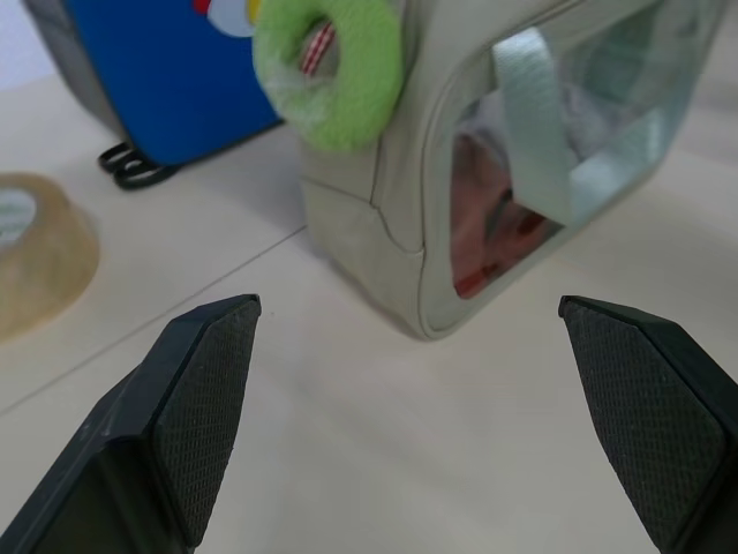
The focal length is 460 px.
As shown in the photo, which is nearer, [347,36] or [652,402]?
[652,402]

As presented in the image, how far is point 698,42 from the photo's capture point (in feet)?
0.852

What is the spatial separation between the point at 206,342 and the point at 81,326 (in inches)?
8.70

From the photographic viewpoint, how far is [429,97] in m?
0.156

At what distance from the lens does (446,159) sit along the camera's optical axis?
0.173m

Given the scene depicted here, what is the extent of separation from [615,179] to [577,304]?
223 mm

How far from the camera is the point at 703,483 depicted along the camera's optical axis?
0.060m

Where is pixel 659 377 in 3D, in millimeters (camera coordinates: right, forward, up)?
(44, 69, -15)

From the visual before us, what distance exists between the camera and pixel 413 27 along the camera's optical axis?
6.09 inches

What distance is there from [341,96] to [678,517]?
14.6 cm

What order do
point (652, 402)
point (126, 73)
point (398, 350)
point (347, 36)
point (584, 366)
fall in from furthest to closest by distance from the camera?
point (126, 73), point (398, 350), point (347, 36), point (584, 366), point (652, 402)

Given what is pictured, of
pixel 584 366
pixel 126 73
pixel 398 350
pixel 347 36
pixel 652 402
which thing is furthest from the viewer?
pixel 126 73

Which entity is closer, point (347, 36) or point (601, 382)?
point (601, 382)

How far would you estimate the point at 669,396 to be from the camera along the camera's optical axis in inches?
2.62

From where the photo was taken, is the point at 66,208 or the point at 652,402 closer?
the point at 652,402

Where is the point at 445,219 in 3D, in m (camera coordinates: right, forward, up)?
(0.032, 0.193, 0.025)

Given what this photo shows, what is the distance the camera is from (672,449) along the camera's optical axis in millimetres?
65

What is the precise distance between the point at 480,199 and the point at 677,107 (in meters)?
0.181

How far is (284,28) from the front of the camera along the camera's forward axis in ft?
0.545

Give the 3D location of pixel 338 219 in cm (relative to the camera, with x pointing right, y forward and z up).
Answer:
(-1.5, 22.7, 2.9)

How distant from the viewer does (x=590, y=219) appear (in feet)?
0.936

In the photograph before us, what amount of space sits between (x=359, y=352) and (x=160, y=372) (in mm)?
166

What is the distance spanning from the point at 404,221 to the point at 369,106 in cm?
5.0
